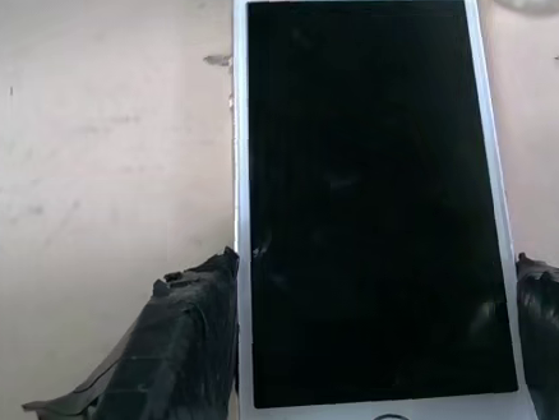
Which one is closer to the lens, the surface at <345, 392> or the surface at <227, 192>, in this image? the surface at <345, 392>
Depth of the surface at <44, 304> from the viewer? around 10.4 cm
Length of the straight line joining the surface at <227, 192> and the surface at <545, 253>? around 6.8 cm
